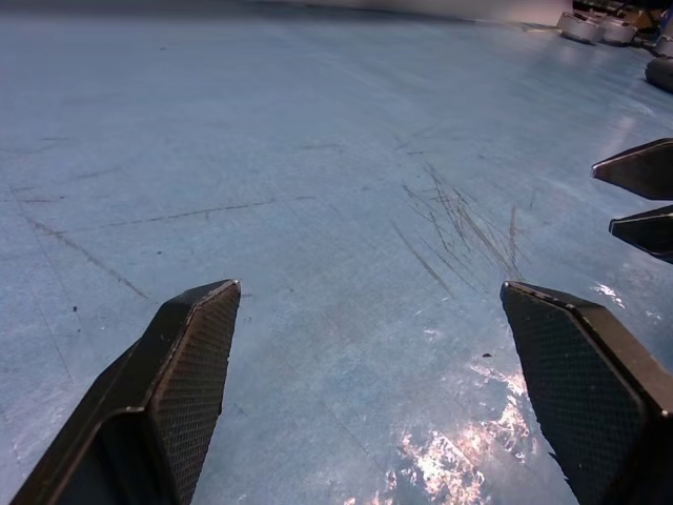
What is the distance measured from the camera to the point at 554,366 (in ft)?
0.271

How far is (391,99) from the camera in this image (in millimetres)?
369

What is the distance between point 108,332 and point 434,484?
0.372ft

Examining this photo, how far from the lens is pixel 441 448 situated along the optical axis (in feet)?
0.416

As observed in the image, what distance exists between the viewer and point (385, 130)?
311 mm

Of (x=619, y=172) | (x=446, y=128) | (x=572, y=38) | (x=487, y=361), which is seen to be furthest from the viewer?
(x=572, y=38)

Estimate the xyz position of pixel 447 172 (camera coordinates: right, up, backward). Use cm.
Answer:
(7.5, 5.6, -27.5)

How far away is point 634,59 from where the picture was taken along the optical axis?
0.808 meters

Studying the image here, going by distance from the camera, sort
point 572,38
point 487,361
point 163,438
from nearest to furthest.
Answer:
point 163,438 < point 487,361 < point 572,38

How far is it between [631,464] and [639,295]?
0.589 feet

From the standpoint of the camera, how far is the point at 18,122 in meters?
0.229

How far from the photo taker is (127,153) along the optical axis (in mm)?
226

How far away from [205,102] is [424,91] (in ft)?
0.714

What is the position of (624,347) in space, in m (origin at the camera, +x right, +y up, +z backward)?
(0.048, -0.015, -0.068)

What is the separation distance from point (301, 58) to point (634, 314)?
14.32 inches

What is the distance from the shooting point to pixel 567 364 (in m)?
0.078

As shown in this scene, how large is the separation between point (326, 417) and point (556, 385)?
0.234ft

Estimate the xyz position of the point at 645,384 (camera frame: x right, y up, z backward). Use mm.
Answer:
(47, -19, -61)

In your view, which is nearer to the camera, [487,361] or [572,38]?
[487,361]

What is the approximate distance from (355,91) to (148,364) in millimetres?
349

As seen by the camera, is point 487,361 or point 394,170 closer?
point 487,361

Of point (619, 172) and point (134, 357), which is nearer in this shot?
point (134, 357)

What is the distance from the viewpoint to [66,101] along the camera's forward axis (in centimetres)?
25.8
